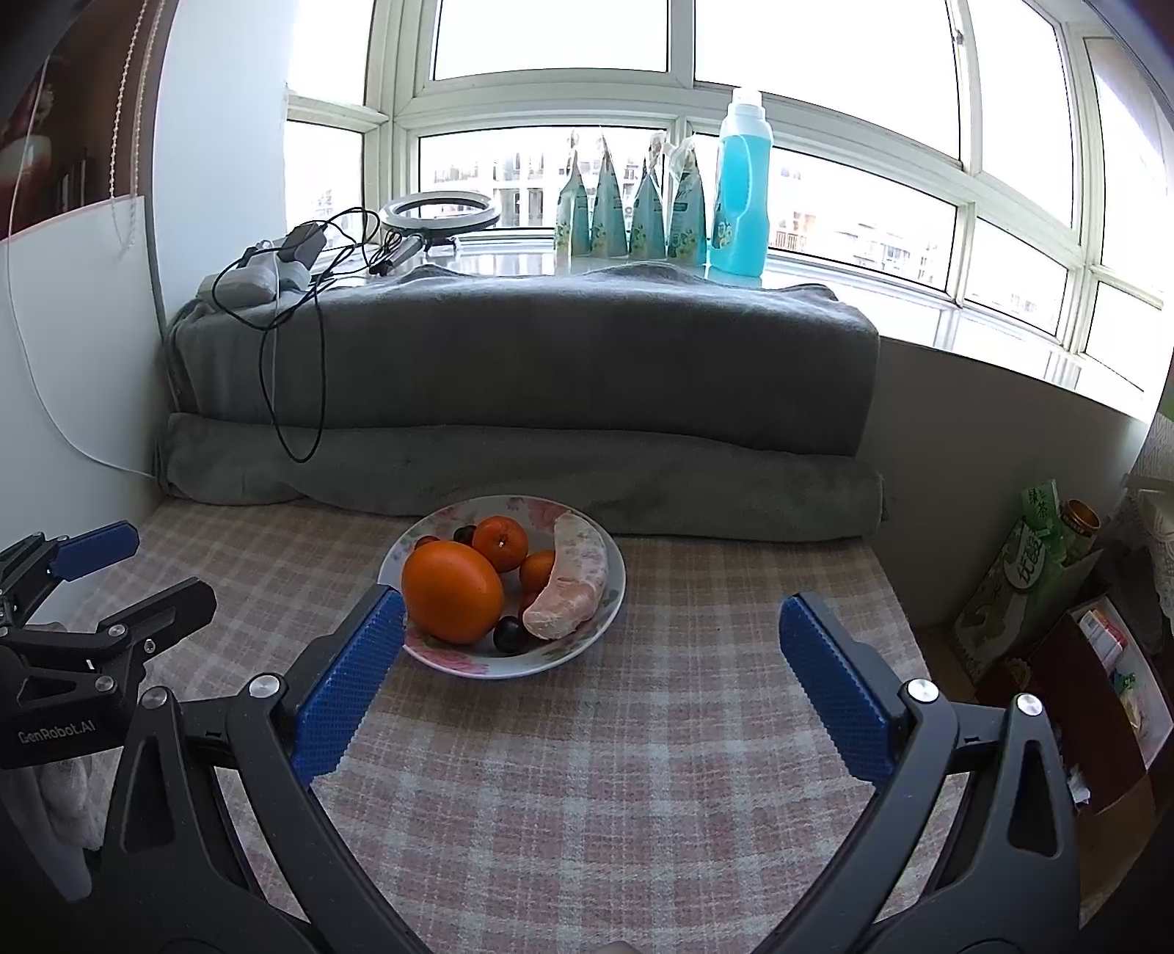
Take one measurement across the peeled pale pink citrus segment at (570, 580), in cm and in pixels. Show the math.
Actual span ≈ 3.8 cm
Opposite edges: (550, 573), (604, 592)
Span in the image = sqrt((604 - 550)^2 + (592 - 573)^2) = 57 px
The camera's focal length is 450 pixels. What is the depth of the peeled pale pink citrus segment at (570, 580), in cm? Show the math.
Distance = focal length * actual span / span in the image = 450 * 3.8 / 57 = 30.0 cm
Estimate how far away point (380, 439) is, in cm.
39.8
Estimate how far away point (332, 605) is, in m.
0.31
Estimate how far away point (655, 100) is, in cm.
79.4
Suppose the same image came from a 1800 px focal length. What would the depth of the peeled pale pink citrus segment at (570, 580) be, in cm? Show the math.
Distance = focal length * actual span / span in the image = 1800 * 3.8 / 57 = 120.0 cm
